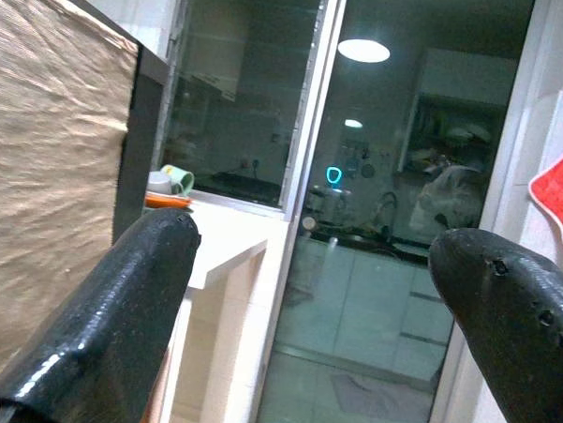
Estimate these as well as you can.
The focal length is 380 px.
[INFO] depth margin the point at column 274, row 265 over the point at column 476, row 274: 103.1 cm.
[INFO] the point at column 476, row 274 to the point at column 111, row 67 straight line: 42.7 cm.
[INFO] farther one between the point at column 514, row 108 and the point at column 106, row 23: The point at column 514, row 108.
[INFO] the point at column 509, row 293-to-point at column 58, row 71 depth gap: 26.4 cm.
[INFO] point-to-point distance the point at column 58, row 71–the point at column 106, row 23: 8.5 cm.
[INFO] the point at column 111, row 67 observed depth: 40.1 cm.
[INFO] the point at column 514, row 108 distance from the point at column 509, row 293: 112.8 cm.
